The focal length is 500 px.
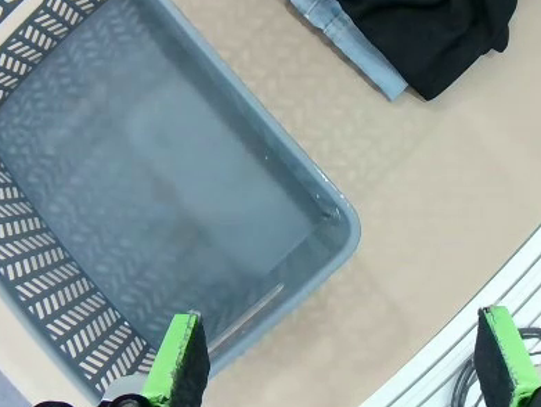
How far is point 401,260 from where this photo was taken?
0.43 meters

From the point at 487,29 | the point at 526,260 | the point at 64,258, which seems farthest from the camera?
the point at 526,260

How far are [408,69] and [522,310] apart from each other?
36.8 cm

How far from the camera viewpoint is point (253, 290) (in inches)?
16.65

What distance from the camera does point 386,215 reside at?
427 millimetres

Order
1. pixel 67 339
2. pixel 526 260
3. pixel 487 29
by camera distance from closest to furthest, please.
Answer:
1. pixel 67 339
2. pixel 487 29
3. pixel 526 260

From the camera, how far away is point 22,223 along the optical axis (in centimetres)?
39.5

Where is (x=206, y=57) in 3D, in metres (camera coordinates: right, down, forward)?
(-0.041, -0.090, 0.302)

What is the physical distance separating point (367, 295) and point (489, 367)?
1.034ft

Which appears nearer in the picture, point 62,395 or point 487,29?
point 487,29

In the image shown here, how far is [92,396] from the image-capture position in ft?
1.04

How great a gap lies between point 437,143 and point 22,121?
38.2 cm

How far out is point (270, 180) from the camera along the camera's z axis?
0.42 meters

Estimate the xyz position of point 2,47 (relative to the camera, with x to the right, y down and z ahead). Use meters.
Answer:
(-0.225, -0.122, 0.358)

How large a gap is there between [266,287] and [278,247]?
0.04m

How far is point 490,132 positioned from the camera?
41.9 cm

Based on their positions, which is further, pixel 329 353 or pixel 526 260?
pixel 526 260

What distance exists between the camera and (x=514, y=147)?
1.373 ft

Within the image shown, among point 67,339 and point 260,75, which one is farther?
point 260,75

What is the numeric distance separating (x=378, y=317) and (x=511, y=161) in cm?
18.8

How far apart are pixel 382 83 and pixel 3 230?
33.6 cm

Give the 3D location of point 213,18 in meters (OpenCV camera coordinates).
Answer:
(-0.053, -0.162, 0.421)

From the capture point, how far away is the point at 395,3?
0.37m
